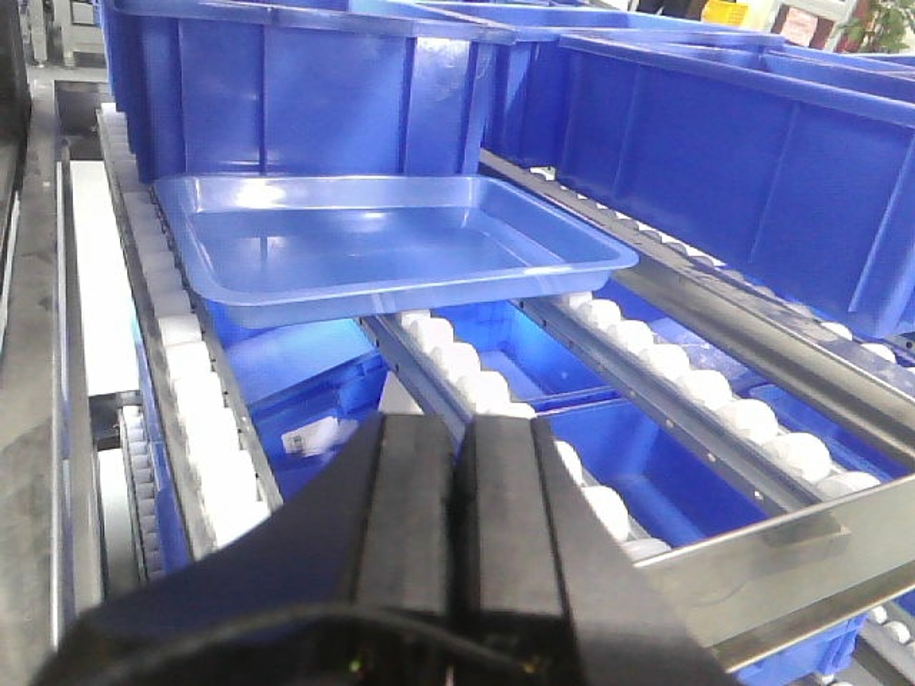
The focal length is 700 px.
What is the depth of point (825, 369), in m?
0.520
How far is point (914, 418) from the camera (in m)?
0.445
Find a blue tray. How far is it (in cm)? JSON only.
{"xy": [288, 250], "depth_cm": 60.0}
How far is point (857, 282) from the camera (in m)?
0.553
